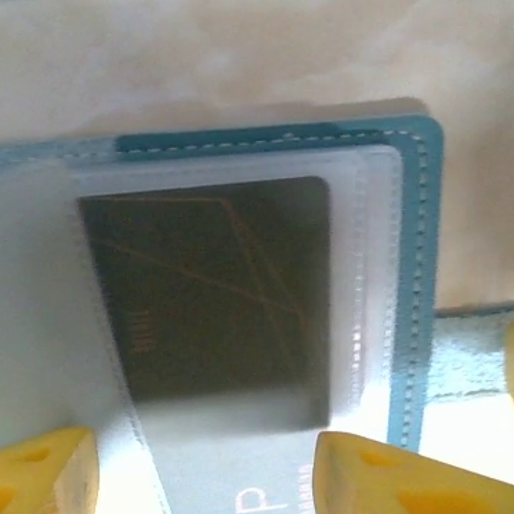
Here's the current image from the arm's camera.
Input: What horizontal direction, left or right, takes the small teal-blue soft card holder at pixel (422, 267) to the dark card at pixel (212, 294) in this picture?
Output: left
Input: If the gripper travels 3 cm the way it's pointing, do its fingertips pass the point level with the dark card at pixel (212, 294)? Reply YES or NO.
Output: YES
